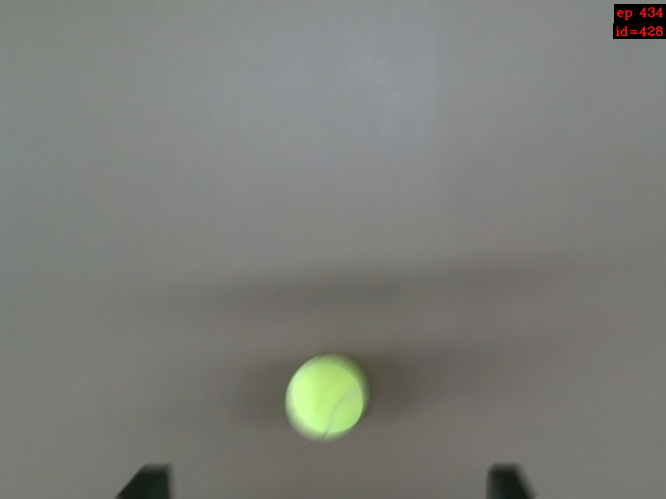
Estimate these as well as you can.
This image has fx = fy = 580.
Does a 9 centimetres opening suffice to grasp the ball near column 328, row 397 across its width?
yep
